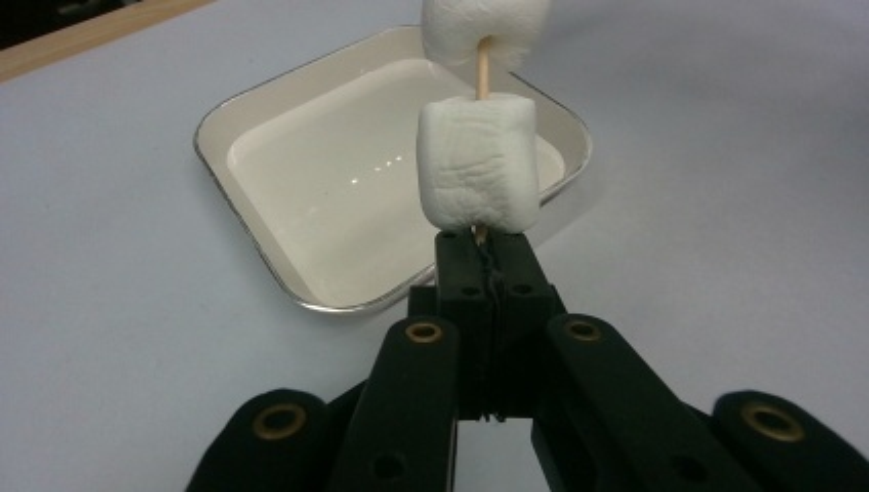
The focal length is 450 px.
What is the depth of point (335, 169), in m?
0.222
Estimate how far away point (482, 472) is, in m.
0.142
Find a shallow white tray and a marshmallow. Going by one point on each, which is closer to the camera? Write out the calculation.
Shallow white tray: pixel (306, 144), depth ≈ 23.4 cm
Marshmallow: pixel (478, 134), depth ≈ 9.8 cm
Comparison: 9.8 < 23.4
Closer to the camera: marshmallow
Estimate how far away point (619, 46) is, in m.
0.269
